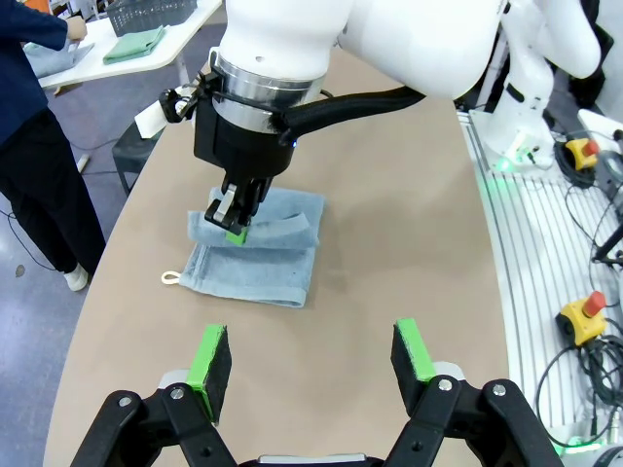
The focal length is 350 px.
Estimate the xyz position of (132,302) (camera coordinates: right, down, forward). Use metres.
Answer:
(-0.249, 0.086, 0.450)

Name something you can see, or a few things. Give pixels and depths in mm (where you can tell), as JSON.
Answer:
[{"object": "dark mesh basket", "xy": [146, 15]}, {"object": "counter", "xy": [388, 195], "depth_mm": 549}, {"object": "white side table", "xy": [146, 59], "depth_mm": 868}, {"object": "pale blue-grey towel", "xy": [282, 268], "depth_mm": 477}, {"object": "folded green cloth", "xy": [135, 44], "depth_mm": 886}]

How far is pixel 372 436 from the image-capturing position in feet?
1.167

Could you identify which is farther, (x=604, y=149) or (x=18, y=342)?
(x=18, y=342)

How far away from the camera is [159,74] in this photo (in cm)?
244.8

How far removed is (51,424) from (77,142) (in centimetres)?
229.8

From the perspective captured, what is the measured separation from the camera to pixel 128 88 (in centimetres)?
236.6

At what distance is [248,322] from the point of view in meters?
0.436

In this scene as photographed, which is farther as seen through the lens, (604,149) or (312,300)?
(604,149)

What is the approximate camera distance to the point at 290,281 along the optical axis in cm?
46.7

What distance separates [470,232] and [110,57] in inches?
42.29

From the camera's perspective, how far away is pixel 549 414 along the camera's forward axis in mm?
462

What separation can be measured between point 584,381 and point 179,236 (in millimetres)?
771

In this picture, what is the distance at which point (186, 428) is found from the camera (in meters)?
0.081

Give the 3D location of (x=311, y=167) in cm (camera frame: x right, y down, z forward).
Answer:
(0.2, -12.2, 58.3)

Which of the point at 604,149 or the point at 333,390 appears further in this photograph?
the point at 604,149

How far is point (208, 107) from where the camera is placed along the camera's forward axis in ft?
0.931

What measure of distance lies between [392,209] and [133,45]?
940mm
